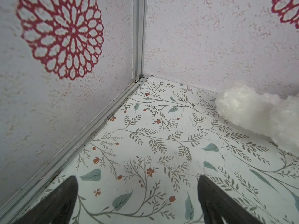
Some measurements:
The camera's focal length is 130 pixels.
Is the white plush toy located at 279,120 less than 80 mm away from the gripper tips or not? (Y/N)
N
